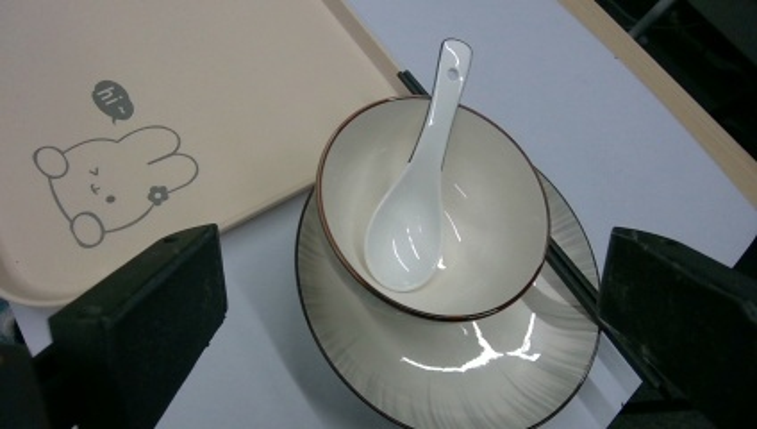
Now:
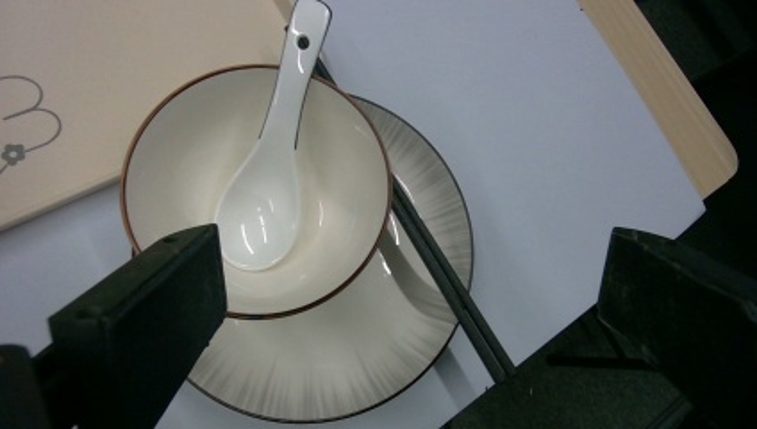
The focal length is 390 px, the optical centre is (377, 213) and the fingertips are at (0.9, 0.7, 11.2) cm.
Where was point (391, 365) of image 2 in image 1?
[544, 381]
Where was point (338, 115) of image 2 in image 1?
[480, 137]
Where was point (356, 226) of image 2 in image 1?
[492, 243]
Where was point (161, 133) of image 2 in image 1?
[338, 152]
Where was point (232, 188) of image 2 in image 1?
[381, 210]
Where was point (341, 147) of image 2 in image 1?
[482, 168]
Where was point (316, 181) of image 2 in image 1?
[455, 203]
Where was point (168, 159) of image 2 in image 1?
[337, 179]
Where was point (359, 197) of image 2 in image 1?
[498, 215]
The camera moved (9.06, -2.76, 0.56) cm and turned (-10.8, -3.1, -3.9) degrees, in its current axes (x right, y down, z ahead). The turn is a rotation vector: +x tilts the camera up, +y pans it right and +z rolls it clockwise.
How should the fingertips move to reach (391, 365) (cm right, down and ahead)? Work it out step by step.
Same point in image 1: (544, 381)
Lens distortion: small
Corrected for the turn = (544, 381) rotated by (10.8, 3.1, 3.9) degrees = (549, 313)
Disparity in x = 549 - 391 = 158 px
Pixels from centre = 549 - 377 = 172 px
Depth = (focal length * move right - pixels from centre * move ahead) / disparity = (390 * 9.06 - 172 * 0.56) / 158 = (3533.4 - 96.32) / 158 = 3437.08 / 158 = 21.8 cm
Right of the camera = (x - centre x) * depth / focal length = (391 - 377) * 21.8 / 390 = 0.8 cm
Down from the camera = (y - centre y) * depth / focal length = (365 - 213) * 21.8 / 390 = 8.5 cm
From the fingertips = (right, down, depth) - fingertips = (0.8, 8.5, 21.8) - (0.9, 0.7, 11.2) = (-0.1, 7.8, 10.6) cm
Between the fingers? no
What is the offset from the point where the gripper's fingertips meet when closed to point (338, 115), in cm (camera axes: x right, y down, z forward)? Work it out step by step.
Same point in image 1: (480, 137)
Lens distortion: small
Corrected for the turn = (480, 137) rotated by (10.8, 3.1, 3.9) degrees = (517, 63)
Disparity in x = 517 - 338 = 179 px
Pixels from centre = 517 - 377 = 140 px
Depth = (focal length * move right - pixels from centre * move ahead) / disparity = (390 * 9.06 - 140 * 0.56) / 179 = (3533.4 - 78.4) / 179 = 3455 / 179 = 19.3 cm
Right of the camera = (x - centre x) * depth / focal length = (338 - 377) * 19.3 / 390 = -1.9 cm
Down from the camera = (y - centre y) * depth / focal length = (115 - 213) * 19.3 / 390 = -4.8 cm
From the fingertips = (right, down, depth) - fingertips = (-1.9, -4.8, 19.3) - (0.9, 0.7, 11.2) = (-2.8, -5.5, 8.1) cm
Between the fingers? no
